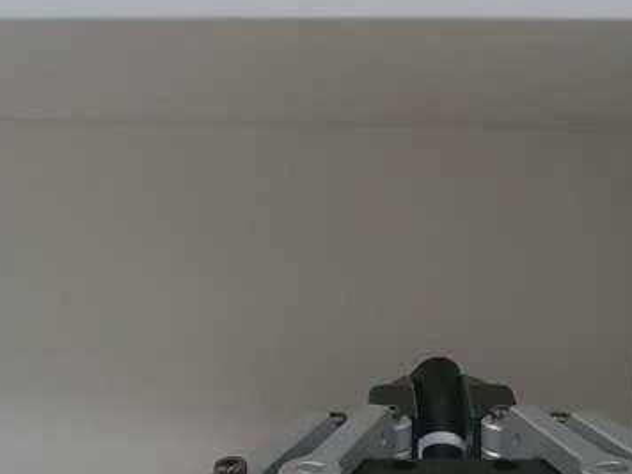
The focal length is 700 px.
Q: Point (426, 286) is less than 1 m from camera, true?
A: Yep.
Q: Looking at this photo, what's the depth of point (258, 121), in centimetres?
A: Approx. 41.9 cm.
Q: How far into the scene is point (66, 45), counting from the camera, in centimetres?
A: Approx. 22.4 cm.
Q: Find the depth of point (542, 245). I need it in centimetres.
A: Approx. 39.7 cm.
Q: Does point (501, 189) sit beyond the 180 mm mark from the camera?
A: Yep.
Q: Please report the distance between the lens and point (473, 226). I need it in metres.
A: Approx. 0.405 m.
